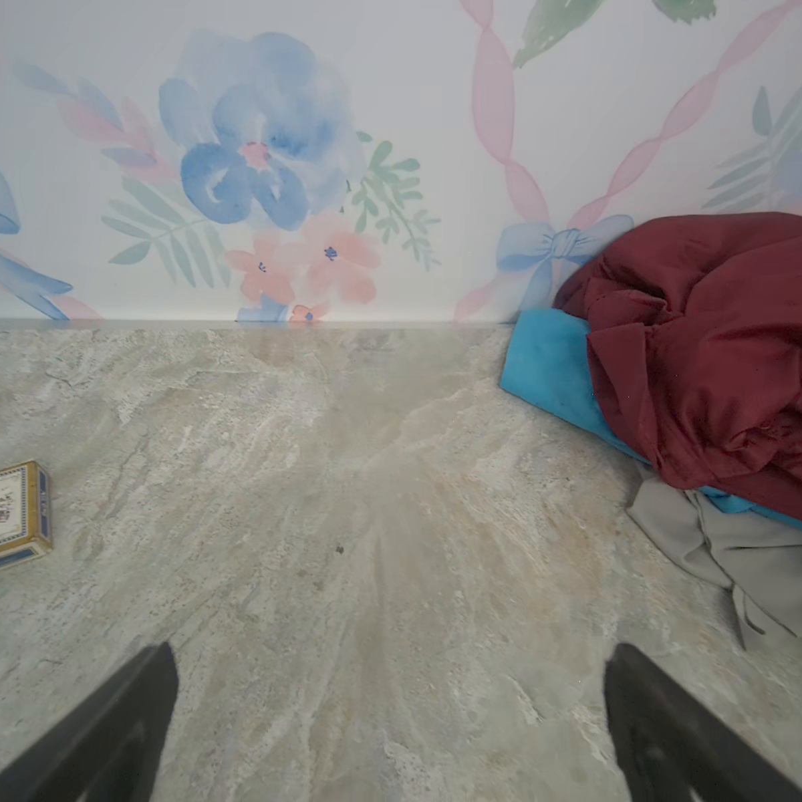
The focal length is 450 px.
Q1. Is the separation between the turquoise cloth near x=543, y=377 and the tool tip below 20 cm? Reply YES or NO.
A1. NO

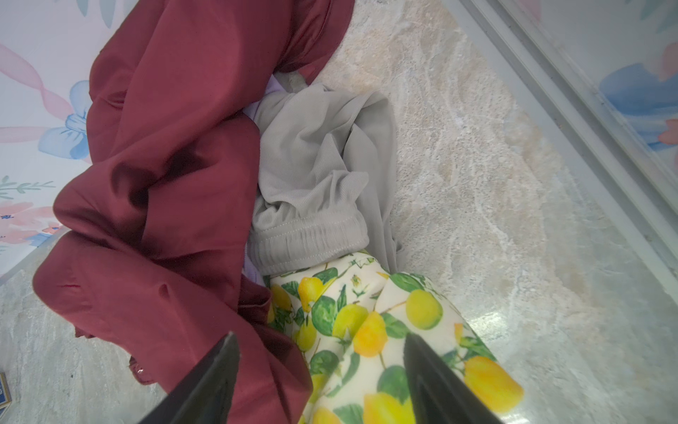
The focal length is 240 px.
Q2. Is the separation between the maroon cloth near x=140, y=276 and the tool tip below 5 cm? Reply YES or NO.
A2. NO

